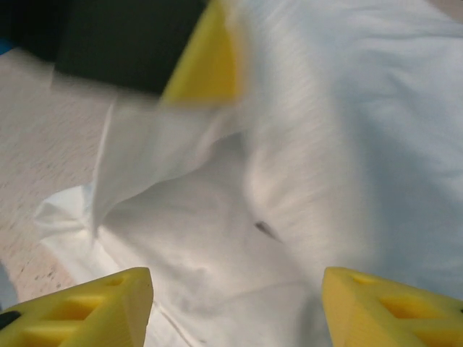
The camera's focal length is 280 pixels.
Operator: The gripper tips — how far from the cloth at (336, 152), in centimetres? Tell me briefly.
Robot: 25.0 centimeters in a straight line.
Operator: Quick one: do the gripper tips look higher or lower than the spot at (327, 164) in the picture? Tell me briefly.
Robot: In the picture, the gripper tips appear lower than the spot at (327, 164).
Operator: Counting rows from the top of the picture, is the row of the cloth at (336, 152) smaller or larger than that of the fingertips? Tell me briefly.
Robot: The row number is smaller for the cloth at (336, 152).
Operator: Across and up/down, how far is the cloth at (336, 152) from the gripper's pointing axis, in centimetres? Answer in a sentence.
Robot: It's 11.1 centimeters right and 4.0 centimeters down in the gripper's frame.
